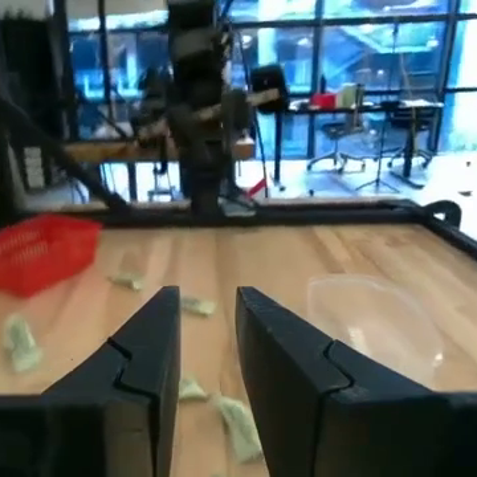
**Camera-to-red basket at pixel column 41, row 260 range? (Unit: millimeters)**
521

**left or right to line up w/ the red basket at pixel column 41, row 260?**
left

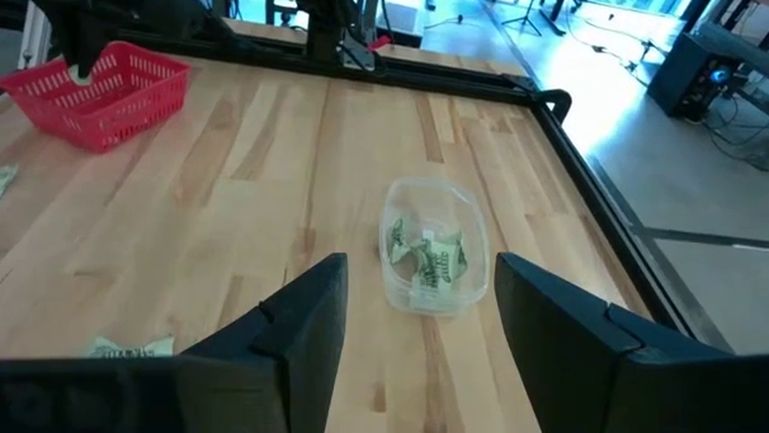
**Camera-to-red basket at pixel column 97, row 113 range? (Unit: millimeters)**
413

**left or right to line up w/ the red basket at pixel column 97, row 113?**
left

